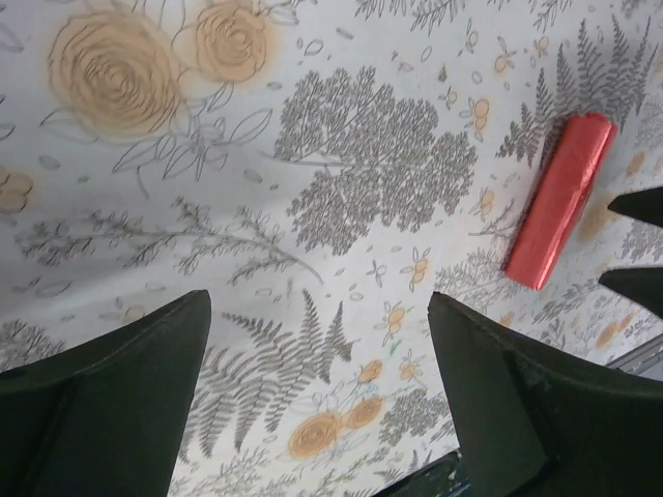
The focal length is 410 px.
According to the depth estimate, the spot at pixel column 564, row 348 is 0.437m from the camera.
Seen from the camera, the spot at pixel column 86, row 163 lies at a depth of 0.139m.
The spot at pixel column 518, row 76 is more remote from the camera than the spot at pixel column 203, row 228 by 0.054m.
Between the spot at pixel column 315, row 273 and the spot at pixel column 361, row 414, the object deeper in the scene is the spot at pixel column 361, row 414.
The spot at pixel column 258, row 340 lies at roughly 0.213m from the camera.
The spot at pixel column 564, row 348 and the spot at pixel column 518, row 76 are 0.331m apart.
